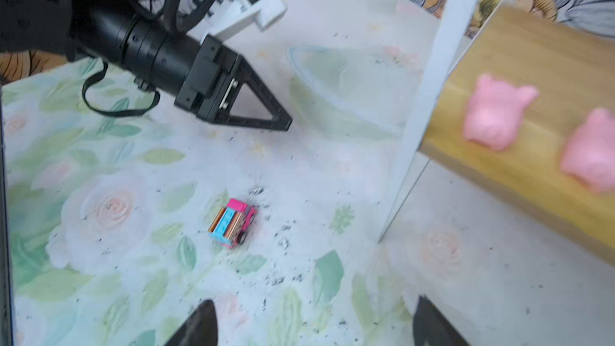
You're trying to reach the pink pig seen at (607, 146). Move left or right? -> Right
